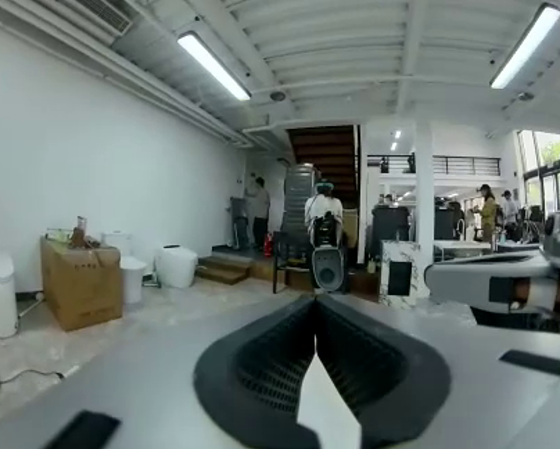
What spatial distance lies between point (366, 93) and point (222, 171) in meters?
3.028

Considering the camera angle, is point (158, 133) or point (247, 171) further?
point (247, 171)

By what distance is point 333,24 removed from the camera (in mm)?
1398

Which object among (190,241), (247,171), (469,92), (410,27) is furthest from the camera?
(247,171)

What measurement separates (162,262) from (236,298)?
1.126 metres

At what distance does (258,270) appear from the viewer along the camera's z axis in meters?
3.517

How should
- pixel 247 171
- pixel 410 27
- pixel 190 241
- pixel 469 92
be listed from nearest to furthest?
pixel 410 27
pixel 469 92
pixel 190 241
pixel 247 171

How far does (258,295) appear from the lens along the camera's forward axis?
2787 mm

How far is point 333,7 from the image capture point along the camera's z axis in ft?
3.961

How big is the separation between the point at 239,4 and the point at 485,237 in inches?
177.15

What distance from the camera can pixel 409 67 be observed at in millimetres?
1544

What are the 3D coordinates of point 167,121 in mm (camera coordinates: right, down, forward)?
(-1731, -1472, 2766)

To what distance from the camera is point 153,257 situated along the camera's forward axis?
2868 mm

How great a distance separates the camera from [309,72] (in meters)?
2.204

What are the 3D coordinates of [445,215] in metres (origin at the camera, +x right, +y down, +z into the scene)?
(2.528, -0.069, 2.631)

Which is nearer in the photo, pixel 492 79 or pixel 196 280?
pixel 492 79

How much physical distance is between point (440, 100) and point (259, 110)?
295.2 centimetres

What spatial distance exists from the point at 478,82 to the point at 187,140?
430.7 centimetres

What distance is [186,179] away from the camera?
3312mm

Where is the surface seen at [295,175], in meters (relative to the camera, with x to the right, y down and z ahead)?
(0.264, -0.842, 3.512)

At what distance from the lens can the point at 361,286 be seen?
2.834 m

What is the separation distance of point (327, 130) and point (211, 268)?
10.415ft

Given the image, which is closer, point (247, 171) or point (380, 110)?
point (380, 110)
